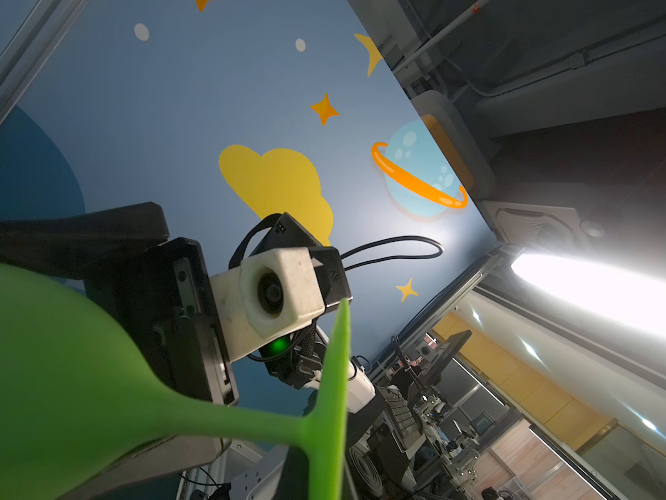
Pixel 296,90 lies at roughly 0.643 metres from the camera.
Pixel 590,30 lies at roughly 2.282 metres from the camera.
Pixel 333,90 lies at roughly 0.666 metres from the camera.
Pixel 319,32 lies at roughly 0.631 metres from the camera.
Pixel 236,61 lies at roughly 0.597 metres from the camera.
Pixel 343,112 lies at roughly 0.682 metres from the camera.
